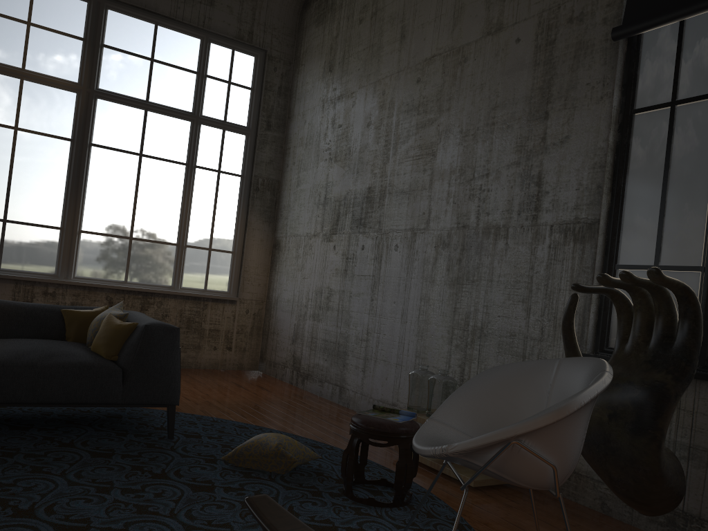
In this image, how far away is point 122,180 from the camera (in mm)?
7446

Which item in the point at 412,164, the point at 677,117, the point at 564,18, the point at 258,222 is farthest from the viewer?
the point at 258,222

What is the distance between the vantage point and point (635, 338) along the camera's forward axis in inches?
130

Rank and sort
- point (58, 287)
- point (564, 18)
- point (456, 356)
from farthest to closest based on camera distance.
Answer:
point (58, 287), point (456, 356), point (564, 18)

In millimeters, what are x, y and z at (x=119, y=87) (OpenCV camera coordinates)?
(-2828, -2383, 7384)

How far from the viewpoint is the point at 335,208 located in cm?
709

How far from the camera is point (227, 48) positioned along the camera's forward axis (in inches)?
318

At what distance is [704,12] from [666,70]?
0.43 m

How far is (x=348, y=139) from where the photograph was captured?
7.02 metres

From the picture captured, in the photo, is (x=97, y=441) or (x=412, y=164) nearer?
(x=97, y=441)

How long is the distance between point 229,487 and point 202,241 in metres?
4.97

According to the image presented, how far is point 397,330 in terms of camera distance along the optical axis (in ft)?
19.2

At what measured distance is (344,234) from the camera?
687 centimetres

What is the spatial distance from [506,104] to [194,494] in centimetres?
370

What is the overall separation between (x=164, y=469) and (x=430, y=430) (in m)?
1.80

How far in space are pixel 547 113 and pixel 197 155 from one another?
4849mm

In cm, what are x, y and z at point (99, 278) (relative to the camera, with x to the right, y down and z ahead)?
(-306, -8, 737)

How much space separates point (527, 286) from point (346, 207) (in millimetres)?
2861

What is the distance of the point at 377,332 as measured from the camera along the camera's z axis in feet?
20.1

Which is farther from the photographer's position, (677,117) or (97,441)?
(97,441)

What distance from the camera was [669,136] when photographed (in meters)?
3.84

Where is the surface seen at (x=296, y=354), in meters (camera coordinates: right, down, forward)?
(-0.70, 0.85, 7.53)

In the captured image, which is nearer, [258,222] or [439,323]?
[439,323]
